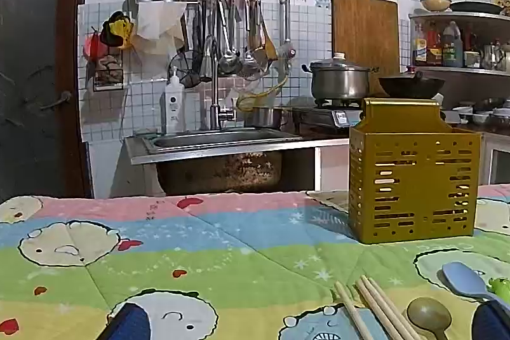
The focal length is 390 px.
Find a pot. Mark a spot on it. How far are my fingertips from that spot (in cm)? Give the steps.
Where the fingertips would meet: at (308, 299), depth ~ 13.1 cm
Pot: at (338, 80), depth ~ 152.4 cm
Forward = object depth - fingertip depth = 152.4 - 13.1 = 139.3 cm
Right of the fingertips ~ 12.0 cm
Down from the fingertips ~ -50.1 cm
Straight-line distance = sqrt(forward**2 + right**2 + down**2) = sqrt(139.3**2 + 12.0**2 + (-50.1)**2) = 148.5 cm
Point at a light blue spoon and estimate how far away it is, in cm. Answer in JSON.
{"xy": [462, 278], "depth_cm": 33.9}
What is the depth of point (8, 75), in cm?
123.7
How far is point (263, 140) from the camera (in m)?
1.283
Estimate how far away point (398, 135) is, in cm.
42.5
